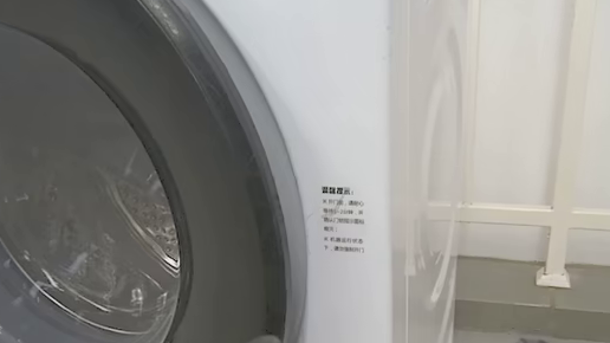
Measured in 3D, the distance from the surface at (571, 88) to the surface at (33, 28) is 1.078 metres.
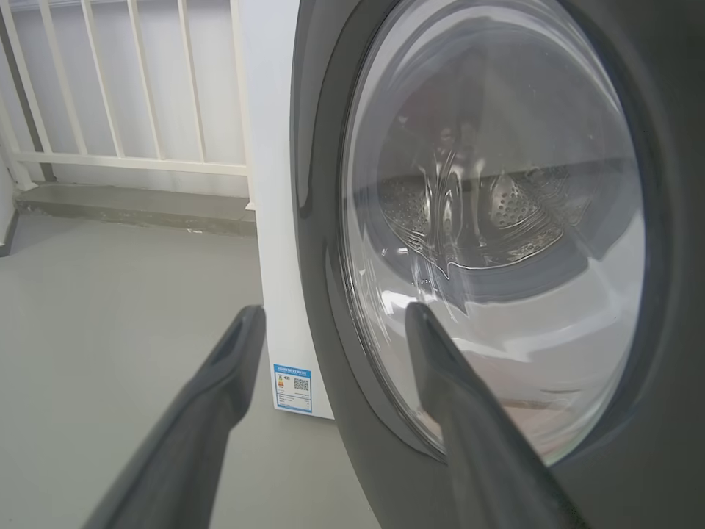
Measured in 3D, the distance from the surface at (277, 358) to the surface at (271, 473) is 0.191 metres.
